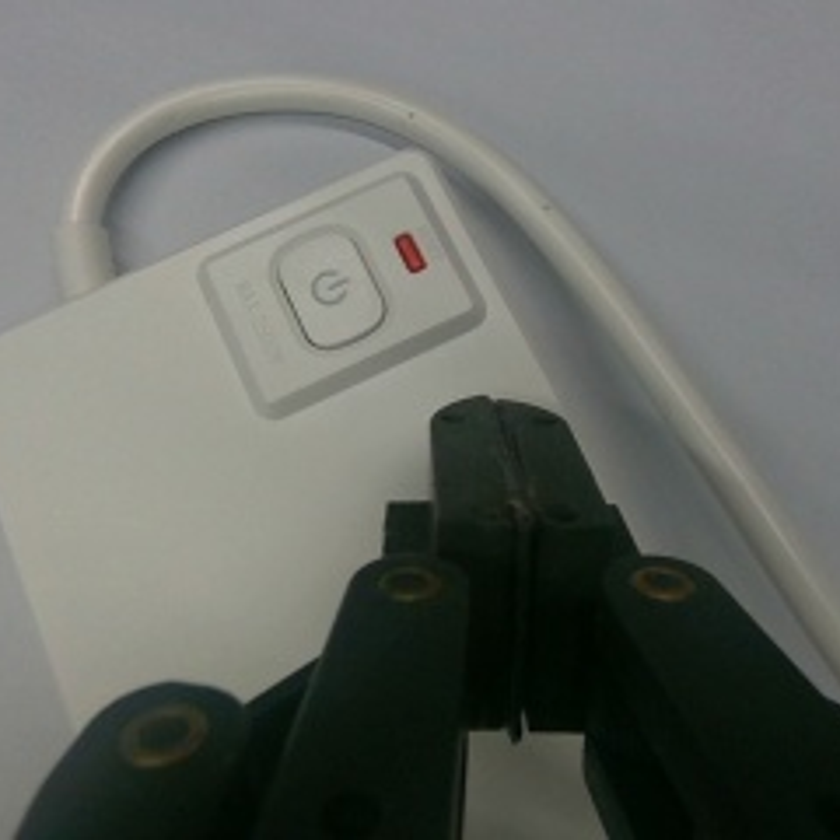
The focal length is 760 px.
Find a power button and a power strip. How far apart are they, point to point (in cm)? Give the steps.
Power button: at (330, 288), depth ≈ 11.7 cm
Power strip: at (197, 411), depth ≈ 11.6 cm
Difference in the image plane ≈ 2.8 cm
Depth difference = 11.7 - 11.6 = 0.1 cm
Straight-line distance = √(difference in the image plane² + depth difference²) = √(2.8² + 0.1²) = 2.8 cm
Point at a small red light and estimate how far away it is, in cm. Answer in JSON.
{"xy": [414, 260], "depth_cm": 11.8}
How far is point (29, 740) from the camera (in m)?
0.130
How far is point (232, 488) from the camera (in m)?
0.114
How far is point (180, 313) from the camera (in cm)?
12.0
